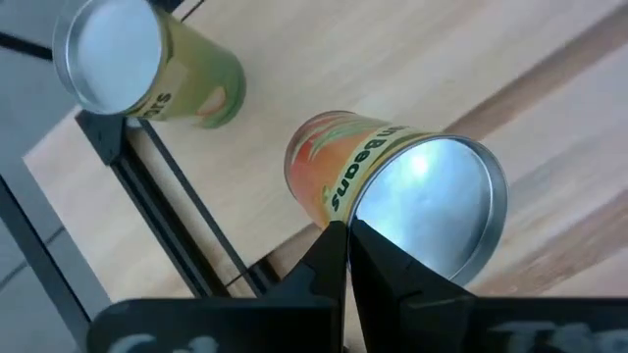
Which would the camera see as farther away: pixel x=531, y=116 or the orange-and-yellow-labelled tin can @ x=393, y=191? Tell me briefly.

Pixel x=531, y=116 sits farther back.

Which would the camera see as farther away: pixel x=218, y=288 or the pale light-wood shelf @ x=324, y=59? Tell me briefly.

Pixel x=218, y=288 sits farther back.

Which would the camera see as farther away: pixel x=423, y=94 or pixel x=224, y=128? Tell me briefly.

Pixel x=224, y=128 sits farther back.

